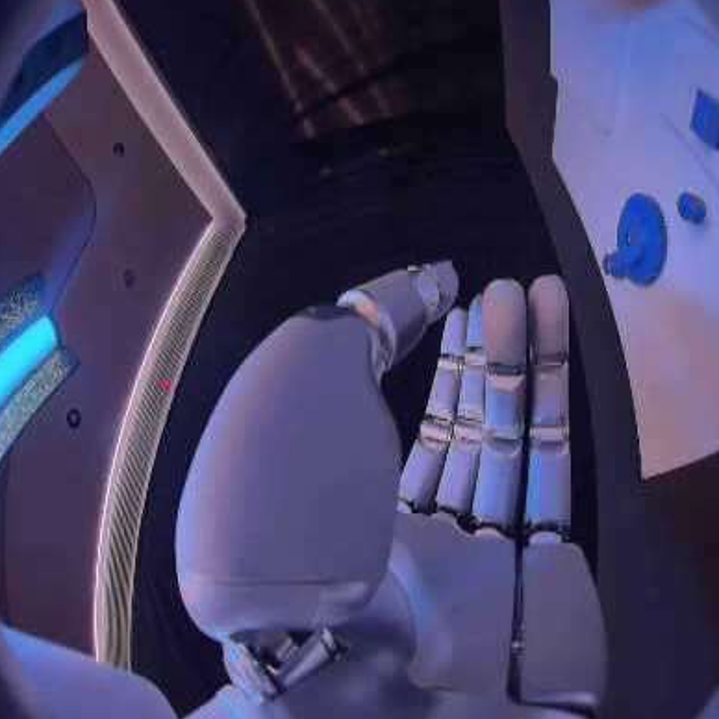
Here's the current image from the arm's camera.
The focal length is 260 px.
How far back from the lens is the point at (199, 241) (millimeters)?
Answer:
1291 millimeters
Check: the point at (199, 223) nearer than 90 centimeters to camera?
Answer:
No
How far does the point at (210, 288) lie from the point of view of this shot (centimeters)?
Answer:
126.8 centimeters
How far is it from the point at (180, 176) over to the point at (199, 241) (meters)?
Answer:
0.336 meters
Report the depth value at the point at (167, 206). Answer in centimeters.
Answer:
109.2 centimeters
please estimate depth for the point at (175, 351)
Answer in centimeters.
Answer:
107.8 centimeters
